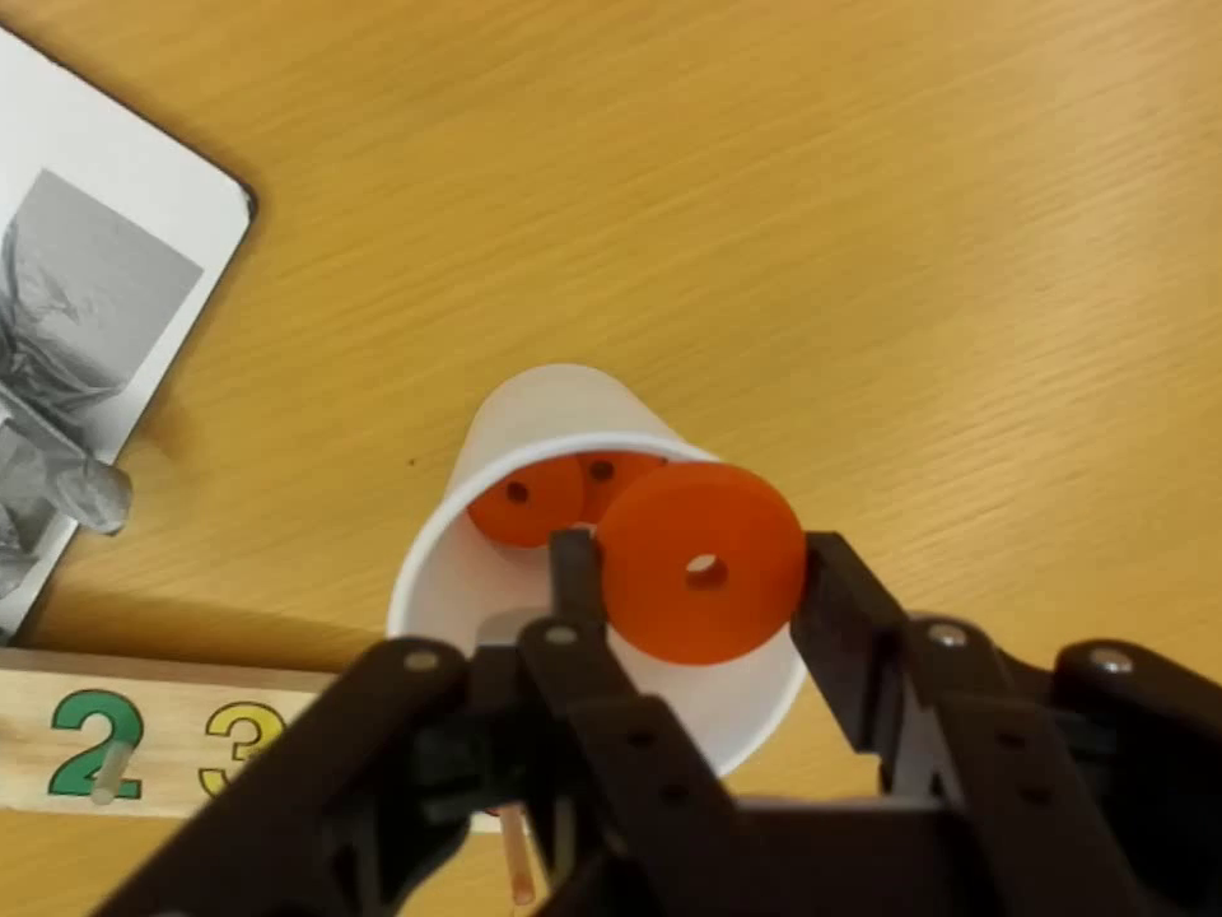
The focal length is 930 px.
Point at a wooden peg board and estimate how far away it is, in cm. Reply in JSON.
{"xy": [171, 750], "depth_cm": 29.1}
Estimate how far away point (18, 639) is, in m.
0.298
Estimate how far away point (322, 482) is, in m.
0.290
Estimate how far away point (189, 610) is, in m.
0.303
